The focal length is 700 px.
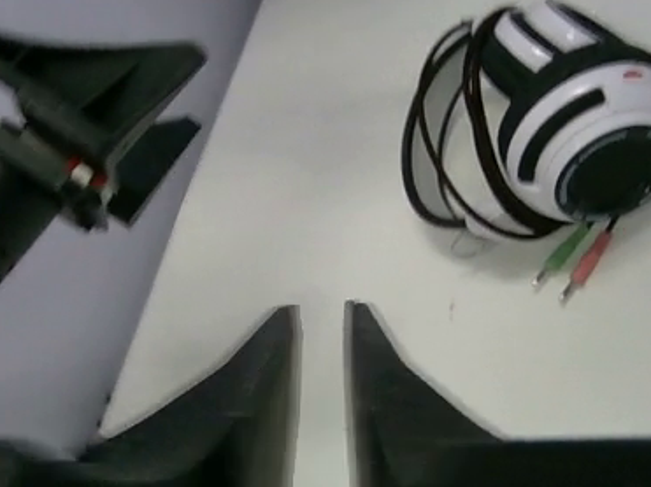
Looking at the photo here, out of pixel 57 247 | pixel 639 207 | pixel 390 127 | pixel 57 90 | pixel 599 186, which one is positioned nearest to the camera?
pixel 57 90

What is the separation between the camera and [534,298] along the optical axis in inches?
16.72

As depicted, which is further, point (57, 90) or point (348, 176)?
point (348, 176)

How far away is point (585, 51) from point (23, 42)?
0.272 metres

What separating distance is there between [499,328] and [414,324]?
0.071 metres

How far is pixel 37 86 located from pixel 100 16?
55.0cm

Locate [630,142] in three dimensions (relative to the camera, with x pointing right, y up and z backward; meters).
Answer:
(0.148, 0.049, -0.330)

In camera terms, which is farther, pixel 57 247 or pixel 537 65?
pixel 57 247

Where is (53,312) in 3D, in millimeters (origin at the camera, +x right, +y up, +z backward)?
(-306, -78, -788)

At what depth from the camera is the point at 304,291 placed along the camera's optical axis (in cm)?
59.6

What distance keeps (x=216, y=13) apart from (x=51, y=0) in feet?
0.697

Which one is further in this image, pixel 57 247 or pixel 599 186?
pixel 57 247

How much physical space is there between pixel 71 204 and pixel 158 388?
1.318 feet

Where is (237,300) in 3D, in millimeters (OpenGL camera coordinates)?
(-83, -54, -664)

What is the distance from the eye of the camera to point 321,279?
58.4 cm

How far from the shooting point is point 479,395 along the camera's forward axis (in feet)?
1.406

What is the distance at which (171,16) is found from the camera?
2.861 ft

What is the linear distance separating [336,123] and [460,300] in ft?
0.839

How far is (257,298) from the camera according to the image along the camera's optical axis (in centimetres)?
64.3

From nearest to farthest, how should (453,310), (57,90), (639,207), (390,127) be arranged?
1. (57,90)
2. (639,207)
3. (453,310)
4. (390,127)

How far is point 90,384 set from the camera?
0.814 m

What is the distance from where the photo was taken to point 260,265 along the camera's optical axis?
66.0cm

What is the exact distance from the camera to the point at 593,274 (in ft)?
1.315
